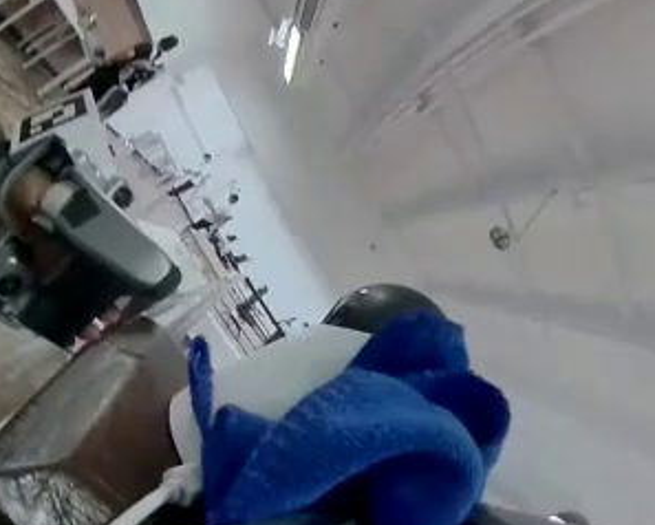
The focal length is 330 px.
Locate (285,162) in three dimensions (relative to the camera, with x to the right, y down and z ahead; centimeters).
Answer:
(-85.9, -199.8, 688.3)

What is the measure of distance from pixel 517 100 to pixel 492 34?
1.868 ft

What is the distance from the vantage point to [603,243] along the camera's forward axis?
2164 mm

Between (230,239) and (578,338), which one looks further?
(230,239)

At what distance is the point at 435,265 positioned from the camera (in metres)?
4.832

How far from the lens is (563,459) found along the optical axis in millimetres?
3302

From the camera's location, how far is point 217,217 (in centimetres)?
746.2

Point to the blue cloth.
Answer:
(362,462)

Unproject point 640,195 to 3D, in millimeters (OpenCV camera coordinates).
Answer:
(2126, -611, 1720)

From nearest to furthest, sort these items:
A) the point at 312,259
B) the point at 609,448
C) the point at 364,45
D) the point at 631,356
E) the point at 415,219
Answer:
the point at 631,356, the point at 609,448, the point at 364,45, the point at 415,219, the point at 312,259

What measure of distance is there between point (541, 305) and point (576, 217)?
1.204 meters

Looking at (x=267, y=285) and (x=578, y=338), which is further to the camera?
(x=267, y=285)

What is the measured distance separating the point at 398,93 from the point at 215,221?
16.303 ft

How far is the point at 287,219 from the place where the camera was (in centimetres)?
716.5

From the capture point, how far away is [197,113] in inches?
284.28

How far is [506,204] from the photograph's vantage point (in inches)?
120.77

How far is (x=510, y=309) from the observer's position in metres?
3.619

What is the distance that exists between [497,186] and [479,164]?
29.8cm
